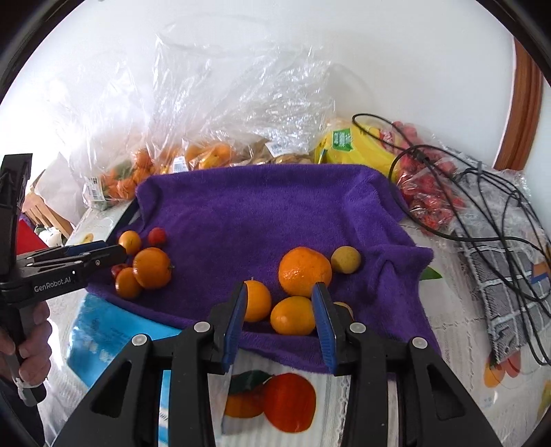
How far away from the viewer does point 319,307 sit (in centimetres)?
9.5

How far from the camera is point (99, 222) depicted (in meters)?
0.310

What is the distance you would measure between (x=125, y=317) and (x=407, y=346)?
177mm

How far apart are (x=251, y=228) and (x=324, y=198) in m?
0.096

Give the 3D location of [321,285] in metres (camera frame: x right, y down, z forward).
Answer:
(0.023, 0.028, 0.110)

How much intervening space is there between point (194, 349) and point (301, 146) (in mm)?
262

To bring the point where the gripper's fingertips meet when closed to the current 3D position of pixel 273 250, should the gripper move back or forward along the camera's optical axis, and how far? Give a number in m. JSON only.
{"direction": "forward", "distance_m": 0.087}

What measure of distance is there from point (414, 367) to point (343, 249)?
0.444 feet

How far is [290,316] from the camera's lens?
0.469 feet

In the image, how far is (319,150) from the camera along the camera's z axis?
26.3 cm

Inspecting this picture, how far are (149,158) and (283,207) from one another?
294 millimetres

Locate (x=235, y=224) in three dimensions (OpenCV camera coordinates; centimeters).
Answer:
(-5.1, -1.0, 24.7)

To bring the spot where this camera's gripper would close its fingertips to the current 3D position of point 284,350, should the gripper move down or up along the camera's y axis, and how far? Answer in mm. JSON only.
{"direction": "down", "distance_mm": 41}

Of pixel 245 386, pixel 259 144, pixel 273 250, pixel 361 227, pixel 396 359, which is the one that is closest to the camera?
pixel 396 359

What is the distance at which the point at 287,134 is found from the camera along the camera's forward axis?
0.265 m

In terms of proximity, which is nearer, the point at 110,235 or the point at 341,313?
the point at 341,313

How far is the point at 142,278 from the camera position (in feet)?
0.578

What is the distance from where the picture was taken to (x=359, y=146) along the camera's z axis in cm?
25.3

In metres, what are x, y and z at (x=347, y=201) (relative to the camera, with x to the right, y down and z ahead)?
(0.076, -0.036, 0.226)

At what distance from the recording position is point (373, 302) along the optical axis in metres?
0.151

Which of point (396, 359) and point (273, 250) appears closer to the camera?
point (396, 359)

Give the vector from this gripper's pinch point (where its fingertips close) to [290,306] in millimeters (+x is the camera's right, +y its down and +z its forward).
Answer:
(7, 16, 19)

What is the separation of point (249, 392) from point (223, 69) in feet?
1.162

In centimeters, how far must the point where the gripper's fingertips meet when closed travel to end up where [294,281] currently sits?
3.0

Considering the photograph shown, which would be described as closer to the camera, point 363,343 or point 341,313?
point 363,343

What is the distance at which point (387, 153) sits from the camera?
0.241 metres

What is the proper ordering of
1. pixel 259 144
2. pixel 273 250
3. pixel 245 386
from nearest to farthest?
pixel 245 386 < pixel 273 250 < pixel 259 144
